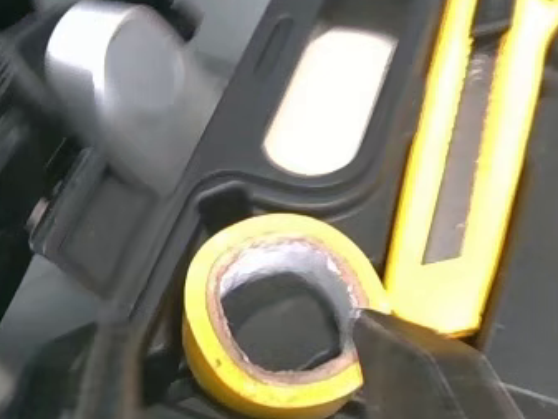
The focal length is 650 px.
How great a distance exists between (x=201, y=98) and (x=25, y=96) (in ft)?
0.490

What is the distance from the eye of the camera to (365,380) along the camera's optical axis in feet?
0.412

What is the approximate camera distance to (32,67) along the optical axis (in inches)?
14.96

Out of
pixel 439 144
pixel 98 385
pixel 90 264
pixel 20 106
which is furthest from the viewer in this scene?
pixel 20 106

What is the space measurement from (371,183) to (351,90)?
5.1 centimetres

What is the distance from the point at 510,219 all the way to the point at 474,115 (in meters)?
0.036

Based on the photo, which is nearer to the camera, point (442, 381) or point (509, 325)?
point (442, 381)

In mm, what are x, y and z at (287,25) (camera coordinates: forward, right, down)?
(205, 2, -56)

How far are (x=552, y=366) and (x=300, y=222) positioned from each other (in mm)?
69

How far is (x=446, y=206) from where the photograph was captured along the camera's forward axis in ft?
0.597

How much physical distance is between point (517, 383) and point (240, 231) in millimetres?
75

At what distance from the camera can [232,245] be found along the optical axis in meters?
0.161

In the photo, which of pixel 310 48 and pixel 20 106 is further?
pixel 20 106

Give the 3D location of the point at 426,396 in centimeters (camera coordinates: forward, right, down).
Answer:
(7.7, 1.7, 2.2)

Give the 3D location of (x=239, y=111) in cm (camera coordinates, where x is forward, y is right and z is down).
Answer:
(18.9, -1.2, -2.8)

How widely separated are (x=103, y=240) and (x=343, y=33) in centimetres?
11.7

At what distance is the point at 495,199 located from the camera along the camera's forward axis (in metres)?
0.180

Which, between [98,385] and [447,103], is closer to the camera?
[98,385]

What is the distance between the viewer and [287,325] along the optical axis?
0.542ft

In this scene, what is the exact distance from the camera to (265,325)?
0.542 feet

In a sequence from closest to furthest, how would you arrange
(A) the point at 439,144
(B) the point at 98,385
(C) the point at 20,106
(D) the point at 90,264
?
(B) the point at 98,385 → (D) the point at 90,264 → (A) the point at 439,144 → (C) the point at 20,106

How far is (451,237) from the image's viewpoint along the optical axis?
17.7 cm

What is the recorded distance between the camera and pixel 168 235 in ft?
0.551
